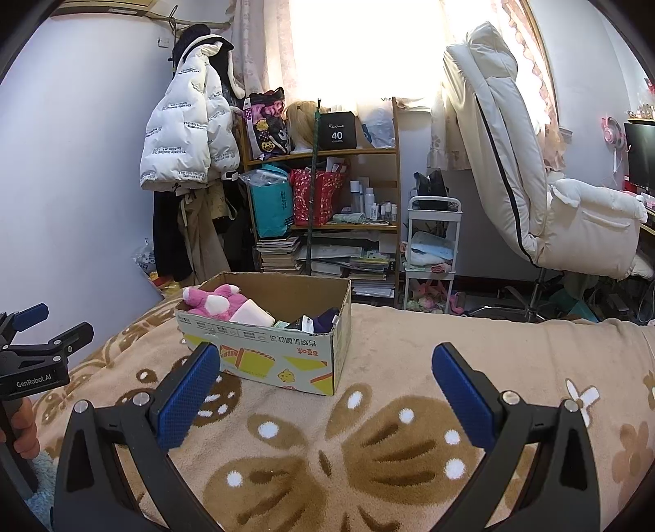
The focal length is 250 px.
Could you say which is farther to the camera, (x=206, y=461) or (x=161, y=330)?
(x=161, y=330)

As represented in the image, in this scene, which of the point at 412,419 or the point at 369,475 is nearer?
the point at 369,475

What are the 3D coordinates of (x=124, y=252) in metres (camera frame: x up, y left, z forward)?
(0.099, 1.053, 1.005)

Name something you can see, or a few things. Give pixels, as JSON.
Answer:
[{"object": "reclining chair", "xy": [532, 164]}]

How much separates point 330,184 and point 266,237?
391 mm

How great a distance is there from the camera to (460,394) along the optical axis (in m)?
0.076

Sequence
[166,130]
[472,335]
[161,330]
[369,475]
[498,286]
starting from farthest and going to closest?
[498,286] > [166,130] > [161,330] > [472,335] > [369,475]

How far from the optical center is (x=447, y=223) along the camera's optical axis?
40.71 inches

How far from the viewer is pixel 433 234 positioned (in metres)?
1.064

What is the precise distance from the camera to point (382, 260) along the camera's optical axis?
1125 mm

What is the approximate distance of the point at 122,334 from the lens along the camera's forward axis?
45.5cm

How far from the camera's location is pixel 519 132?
428 millimetres

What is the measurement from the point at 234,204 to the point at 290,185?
1.241 ft

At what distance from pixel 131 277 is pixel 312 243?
3.299 ft

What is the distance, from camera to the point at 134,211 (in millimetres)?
1031

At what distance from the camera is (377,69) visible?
882 mm

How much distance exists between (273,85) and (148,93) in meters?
0.772

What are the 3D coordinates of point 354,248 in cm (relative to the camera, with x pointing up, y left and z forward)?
(11.0, -13.3, 117.4)
